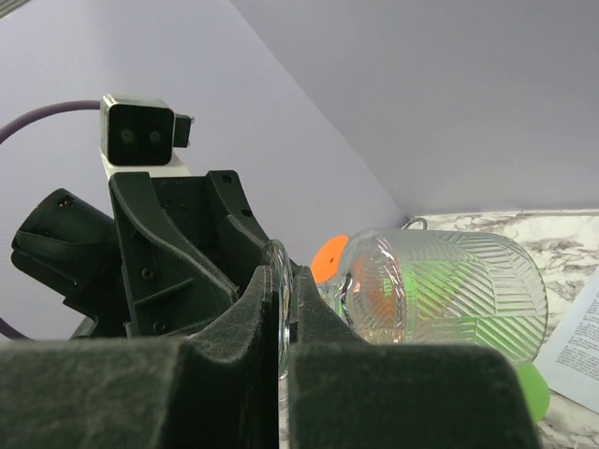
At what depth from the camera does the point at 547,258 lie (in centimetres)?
66.0

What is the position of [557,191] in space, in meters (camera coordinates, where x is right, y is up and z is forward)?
(0.488, 0.069, 0.694)

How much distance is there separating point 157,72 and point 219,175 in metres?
0.621

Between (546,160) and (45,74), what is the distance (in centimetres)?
91.6

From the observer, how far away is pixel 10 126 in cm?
62.7

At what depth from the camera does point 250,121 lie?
848 mm

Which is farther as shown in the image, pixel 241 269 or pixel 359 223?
pixel 359 223

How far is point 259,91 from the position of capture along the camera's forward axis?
858 millimetres

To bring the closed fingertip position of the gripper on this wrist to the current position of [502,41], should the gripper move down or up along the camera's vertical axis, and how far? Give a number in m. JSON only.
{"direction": "up", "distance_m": 0.296}

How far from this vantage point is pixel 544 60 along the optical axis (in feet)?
1.722

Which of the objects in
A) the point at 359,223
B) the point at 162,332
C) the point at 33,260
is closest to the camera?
the point at 162,332

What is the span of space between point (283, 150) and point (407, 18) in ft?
1.311

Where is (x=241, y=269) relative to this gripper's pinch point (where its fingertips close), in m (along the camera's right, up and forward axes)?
(-0.030, -0.005, 0.065)

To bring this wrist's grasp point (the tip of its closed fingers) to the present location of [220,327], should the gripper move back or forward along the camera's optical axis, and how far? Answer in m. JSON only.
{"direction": "back", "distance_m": 0.065}

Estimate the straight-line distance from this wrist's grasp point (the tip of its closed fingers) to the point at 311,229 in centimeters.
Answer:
78.3

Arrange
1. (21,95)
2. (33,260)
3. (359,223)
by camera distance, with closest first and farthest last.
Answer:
(33,260) < (21,95) < (359,223)

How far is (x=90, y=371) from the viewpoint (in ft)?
0.105

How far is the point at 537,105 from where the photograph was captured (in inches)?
23.03

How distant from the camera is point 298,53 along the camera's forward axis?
823 mm

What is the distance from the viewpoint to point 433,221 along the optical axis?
3.170 feet

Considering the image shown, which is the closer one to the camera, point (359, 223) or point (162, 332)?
point (162, 332)

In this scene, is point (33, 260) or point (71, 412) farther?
point (33, 260)

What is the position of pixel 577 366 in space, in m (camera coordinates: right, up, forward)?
(0.384, -0.194, 0.506)

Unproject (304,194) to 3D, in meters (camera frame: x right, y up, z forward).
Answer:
(0.006, 0.083, 0.923)

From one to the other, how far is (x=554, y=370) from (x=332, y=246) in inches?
14.50

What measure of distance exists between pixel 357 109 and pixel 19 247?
0.737 metres

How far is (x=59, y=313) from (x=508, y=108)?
883mm
